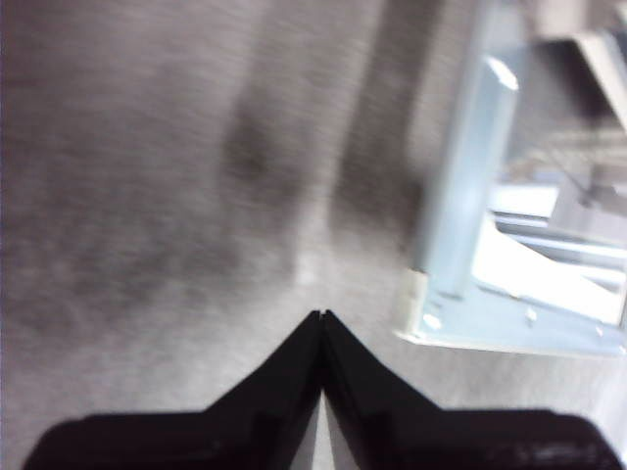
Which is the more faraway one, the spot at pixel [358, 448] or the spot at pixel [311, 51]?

The spot at pixel [311, 51].

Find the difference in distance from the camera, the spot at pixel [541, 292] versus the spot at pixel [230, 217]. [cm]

Roughly 6.3 cm.

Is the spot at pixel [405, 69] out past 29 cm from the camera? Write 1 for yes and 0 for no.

0

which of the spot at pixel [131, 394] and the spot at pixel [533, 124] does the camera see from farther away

The spot at pixel [533, 124].

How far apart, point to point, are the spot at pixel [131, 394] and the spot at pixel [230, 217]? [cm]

Roughly 5.5 cm.

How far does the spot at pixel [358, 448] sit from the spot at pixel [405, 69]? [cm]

Roughly 14.6 cm.

